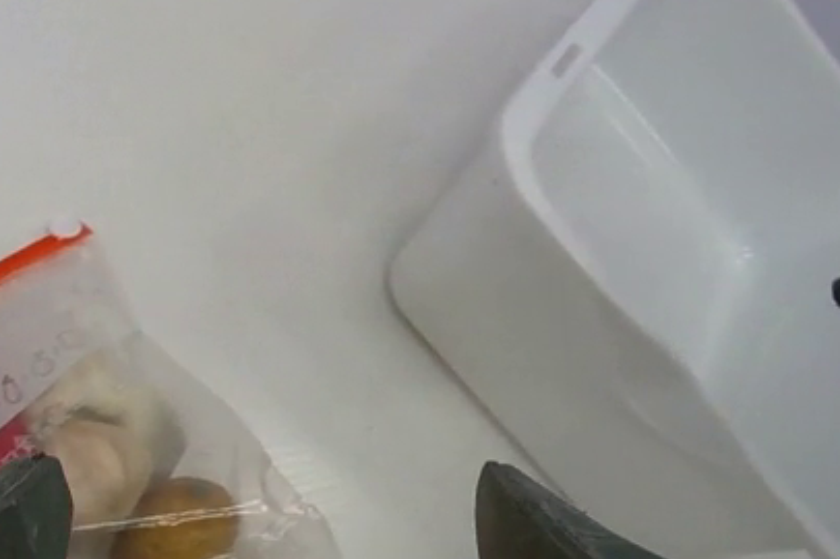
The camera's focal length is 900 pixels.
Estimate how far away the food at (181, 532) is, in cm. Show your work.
True size ≈ 5.1 cm
Opposite edges: (120, 530), (236, 534)
Size in pixels = √((236 - 120)² + (534 - 530)²) = 116 px
Depth = focal length × true size / size in pixels = 900 × 5.1 / 116 = 39.6 cm
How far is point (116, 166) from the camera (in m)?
0.48
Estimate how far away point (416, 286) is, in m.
0.52
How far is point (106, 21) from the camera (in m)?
0.51
